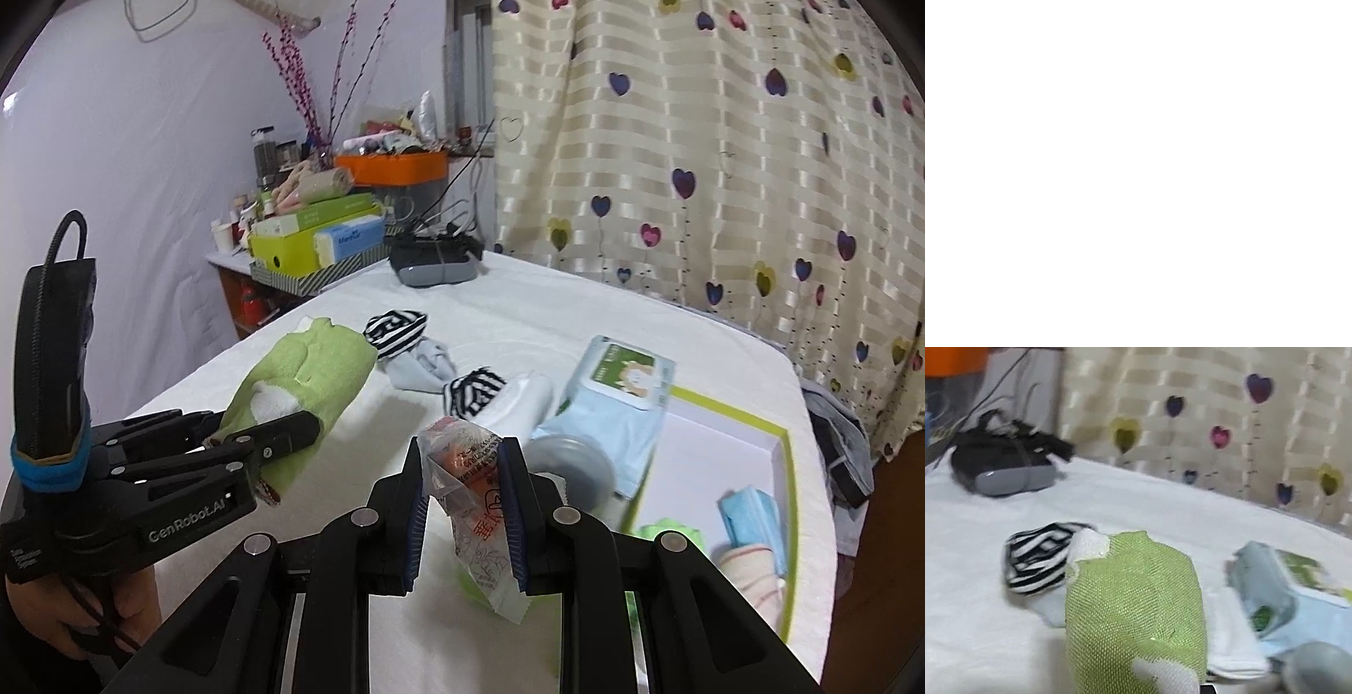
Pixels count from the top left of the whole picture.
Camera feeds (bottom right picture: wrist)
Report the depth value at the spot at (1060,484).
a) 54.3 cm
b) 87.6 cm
a
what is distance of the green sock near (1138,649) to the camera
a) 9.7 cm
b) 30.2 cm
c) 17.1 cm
a
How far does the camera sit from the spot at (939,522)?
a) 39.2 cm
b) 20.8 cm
a
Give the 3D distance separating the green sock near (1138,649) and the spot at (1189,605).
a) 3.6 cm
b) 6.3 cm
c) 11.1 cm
a
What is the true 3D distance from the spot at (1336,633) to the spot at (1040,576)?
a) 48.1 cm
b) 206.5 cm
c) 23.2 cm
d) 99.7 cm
c
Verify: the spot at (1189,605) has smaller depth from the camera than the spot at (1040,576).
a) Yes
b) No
a
